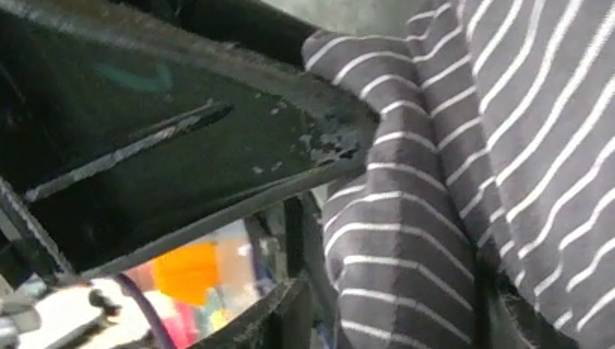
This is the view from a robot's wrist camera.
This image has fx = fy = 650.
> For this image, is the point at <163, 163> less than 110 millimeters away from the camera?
no
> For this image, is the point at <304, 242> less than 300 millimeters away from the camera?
no
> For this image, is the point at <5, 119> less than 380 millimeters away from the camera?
yes
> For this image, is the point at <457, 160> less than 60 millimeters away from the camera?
no
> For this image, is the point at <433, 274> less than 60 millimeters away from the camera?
no
